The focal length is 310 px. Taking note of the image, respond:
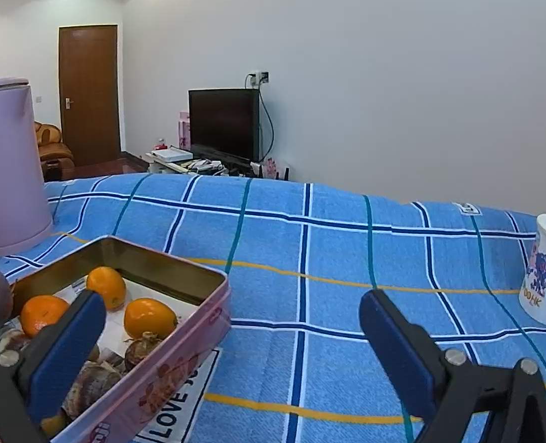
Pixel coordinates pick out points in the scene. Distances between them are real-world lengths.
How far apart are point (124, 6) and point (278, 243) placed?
4.744 meters

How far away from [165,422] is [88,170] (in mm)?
4095

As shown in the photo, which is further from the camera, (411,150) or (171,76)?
(171,76)

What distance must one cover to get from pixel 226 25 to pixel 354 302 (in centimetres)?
220.7

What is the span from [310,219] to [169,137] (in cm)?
283.7

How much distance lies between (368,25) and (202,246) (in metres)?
1.371

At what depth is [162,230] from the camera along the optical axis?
1.169ft

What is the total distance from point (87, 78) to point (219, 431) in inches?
179.92

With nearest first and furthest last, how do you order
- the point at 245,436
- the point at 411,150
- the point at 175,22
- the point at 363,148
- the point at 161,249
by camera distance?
the point at 245,436 < the point at 161,249 < the point at 411,150 < the point at 363,148 < the point at 175,22

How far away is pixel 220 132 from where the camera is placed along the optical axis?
2.000 meters

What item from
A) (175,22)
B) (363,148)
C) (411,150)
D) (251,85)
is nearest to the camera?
(411,150)

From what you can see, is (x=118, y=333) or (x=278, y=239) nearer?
(x=118, y=333)

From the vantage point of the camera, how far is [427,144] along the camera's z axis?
46.09 inches

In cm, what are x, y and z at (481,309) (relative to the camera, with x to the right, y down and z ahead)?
(22.2, 9.3, 26.0)

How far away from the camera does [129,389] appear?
0.133 meters

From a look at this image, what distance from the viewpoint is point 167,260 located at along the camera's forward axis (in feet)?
0.833

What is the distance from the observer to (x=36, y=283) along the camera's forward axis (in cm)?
20.4

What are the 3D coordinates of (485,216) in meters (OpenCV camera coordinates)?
(0.291, -0.002, 0.346)

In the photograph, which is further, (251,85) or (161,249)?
(251,85)

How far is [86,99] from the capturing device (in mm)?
3453

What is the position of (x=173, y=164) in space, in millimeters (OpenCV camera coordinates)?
(-713, -407, 2102)

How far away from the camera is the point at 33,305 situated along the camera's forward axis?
0.180 meters

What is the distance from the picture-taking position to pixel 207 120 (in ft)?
6.795
